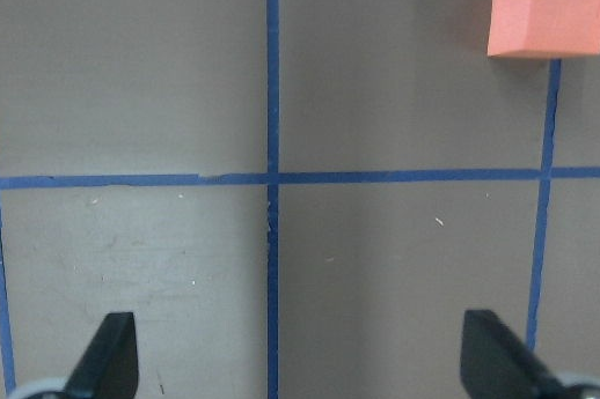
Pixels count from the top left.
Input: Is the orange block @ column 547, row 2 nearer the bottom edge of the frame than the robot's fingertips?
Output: no
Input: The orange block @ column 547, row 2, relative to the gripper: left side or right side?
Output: right
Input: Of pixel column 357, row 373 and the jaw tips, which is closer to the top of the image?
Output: the jaw tips
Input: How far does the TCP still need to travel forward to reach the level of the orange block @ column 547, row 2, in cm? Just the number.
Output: 26.8
